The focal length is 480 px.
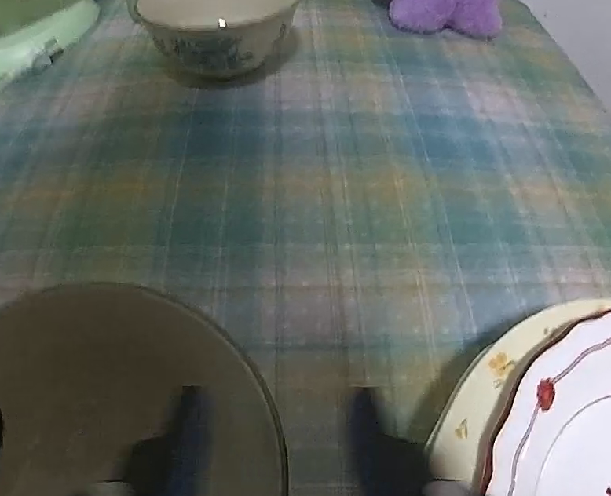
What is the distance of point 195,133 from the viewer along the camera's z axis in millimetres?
326

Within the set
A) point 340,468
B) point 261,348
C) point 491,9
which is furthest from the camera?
point 491,9

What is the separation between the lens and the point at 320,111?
13.59 inches

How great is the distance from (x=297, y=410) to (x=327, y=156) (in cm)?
17.0

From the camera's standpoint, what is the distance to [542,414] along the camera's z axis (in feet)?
0.54

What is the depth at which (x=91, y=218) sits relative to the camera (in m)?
0.28

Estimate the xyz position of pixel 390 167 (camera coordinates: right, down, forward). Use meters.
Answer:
(0.056, -0.053, 0.311)

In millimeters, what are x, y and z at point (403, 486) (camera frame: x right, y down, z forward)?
(18, 42, 78)

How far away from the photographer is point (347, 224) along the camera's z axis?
0.28 metres

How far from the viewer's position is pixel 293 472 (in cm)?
19.4

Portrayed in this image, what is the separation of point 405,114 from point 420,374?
8.01 inches

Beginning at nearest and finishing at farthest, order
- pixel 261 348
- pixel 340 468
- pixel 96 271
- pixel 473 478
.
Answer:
1. pixel 473 478
2. pixel 340 468
3. pixel 261 348
4. pixel 96 271

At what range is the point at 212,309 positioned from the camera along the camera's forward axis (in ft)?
0.80

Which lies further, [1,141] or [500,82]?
[500,82]

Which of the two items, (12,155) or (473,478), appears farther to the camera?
(12,155)

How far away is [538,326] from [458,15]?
34.8 cm

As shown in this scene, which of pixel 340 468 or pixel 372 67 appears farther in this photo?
pixel 372 67

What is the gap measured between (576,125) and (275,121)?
255 mm

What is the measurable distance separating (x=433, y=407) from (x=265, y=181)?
16.7 centimetres

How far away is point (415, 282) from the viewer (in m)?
0.26

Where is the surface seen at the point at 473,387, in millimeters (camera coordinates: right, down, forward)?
(67, 54, 178)

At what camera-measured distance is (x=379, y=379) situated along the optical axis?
222mm

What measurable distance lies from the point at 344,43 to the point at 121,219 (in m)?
0.26
